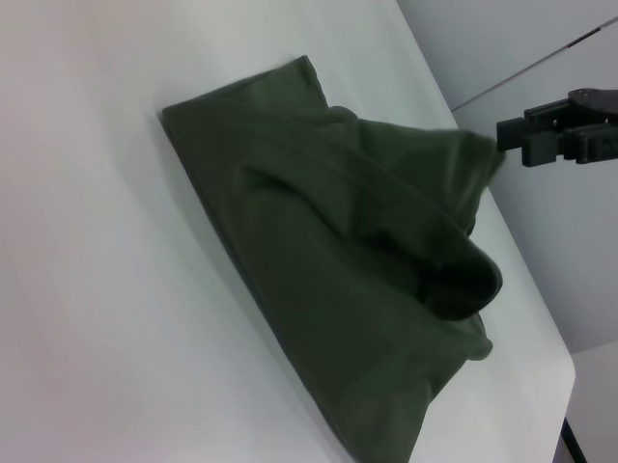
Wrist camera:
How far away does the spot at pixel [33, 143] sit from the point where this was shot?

26 centimeters.

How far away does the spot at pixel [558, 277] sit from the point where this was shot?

81 centimeters.

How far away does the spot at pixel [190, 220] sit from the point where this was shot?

31 centimeters.

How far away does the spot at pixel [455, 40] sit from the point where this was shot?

81 centimeters.

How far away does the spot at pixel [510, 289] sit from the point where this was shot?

70 centimeters.

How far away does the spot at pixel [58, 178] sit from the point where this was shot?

26 centimeters.

